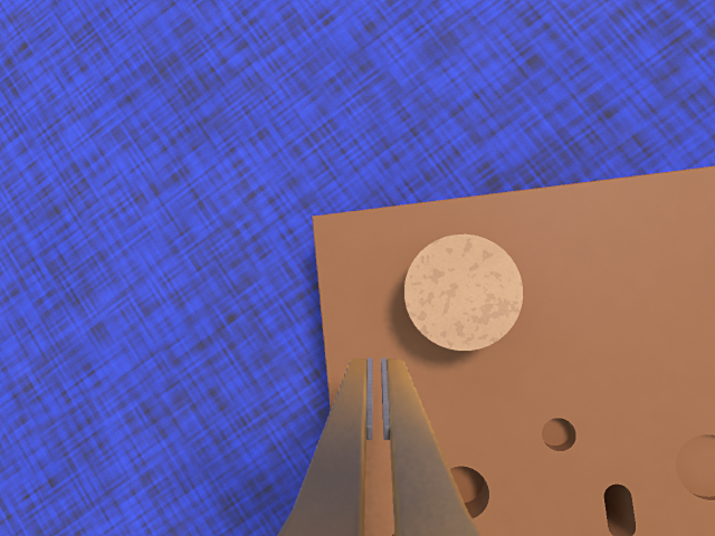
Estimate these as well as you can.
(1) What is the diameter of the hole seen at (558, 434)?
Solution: ~1.3 cm.
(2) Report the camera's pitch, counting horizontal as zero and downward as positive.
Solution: ~82°.
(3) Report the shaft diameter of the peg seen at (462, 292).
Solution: ~4.1 cm.
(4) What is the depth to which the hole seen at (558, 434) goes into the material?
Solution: ~0.7 cm.
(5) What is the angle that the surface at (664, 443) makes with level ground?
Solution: ~0°.
